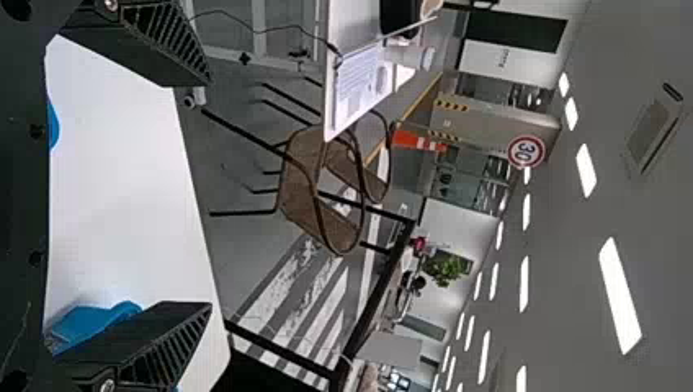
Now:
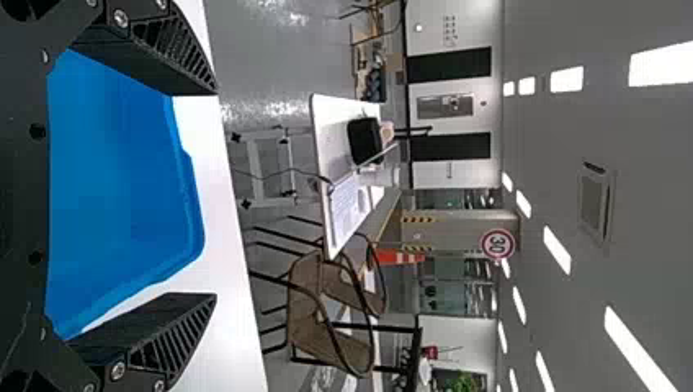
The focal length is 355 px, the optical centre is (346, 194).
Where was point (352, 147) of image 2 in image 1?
[382, 10]
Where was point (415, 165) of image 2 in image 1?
[468, 44]
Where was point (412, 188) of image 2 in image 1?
[457, 69]
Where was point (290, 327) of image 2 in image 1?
[281, 196]
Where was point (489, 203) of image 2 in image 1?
[535, 104]
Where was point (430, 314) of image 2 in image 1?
[439, 199]
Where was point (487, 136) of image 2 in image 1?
[562, 25]
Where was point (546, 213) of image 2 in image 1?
[590, 130]
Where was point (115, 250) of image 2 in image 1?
out of view
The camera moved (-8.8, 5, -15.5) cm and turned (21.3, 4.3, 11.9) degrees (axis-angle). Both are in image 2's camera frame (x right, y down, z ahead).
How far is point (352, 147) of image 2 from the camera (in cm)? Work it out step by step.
Match in image 1: (382, 10)
Lens distortion: small
Corrected for the turn = (382, 10) rotated by (-21.3, -4.3, -11.9) degrees = (331, 155)
Disparity in x = 331 − 352 = -21 px
Pixels from centre = 331 − 346 = -15 px
Depth = (focal length × move right − pixels from centre × move ahead) ÷ disparity = (355 × (-8.8) − (-15) × (-15.5)) ÷ (-21) = (-3124 − 232.5) ÷ (-21) = -3356.5 ÷ (-21) = 159.8 cm
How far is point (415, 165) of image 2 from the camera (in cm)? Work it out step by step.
Match in image 1: (468, 44)
Lens distortion: small
Corrected for the turn = (468, 44) rotated by (-21.3, -4.3, -11.9) degrees = (413, 168)
Disparity in y = 168 − 165 = 3 px, too small to triangulate
Estimated depth ≈ 1016.5 cm
